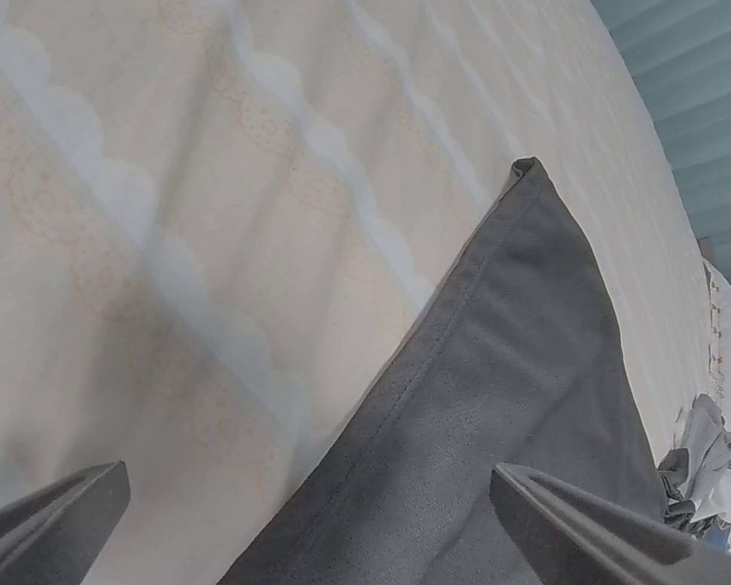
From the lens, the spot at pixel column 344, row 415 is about 13.3 cm away.
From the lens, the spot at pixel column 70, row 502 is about 5.9 cm away.
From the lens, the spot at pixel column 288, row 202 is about 12.8 cm away.
